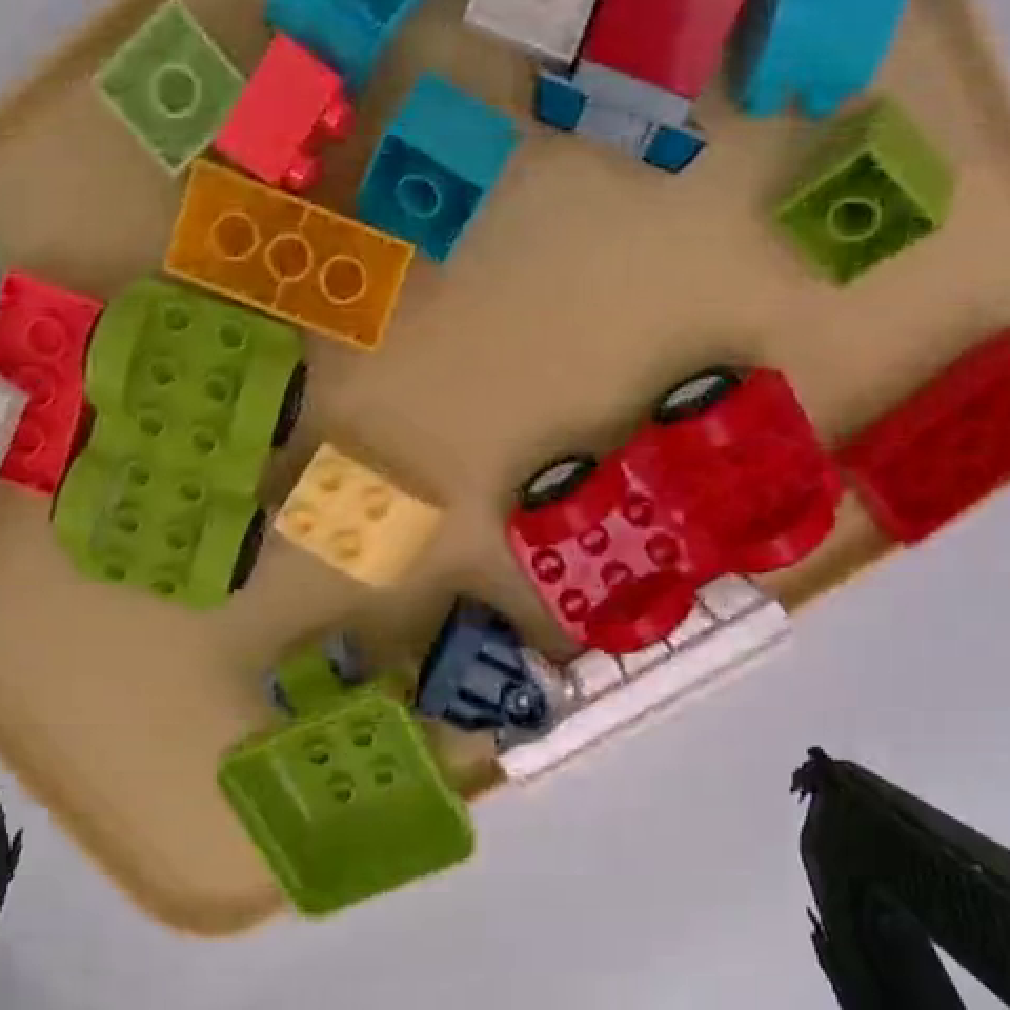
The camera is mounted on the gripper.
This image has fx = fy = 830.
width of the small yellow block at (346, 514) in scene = 0.043 m
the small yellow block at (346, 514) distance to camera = 0.253 m
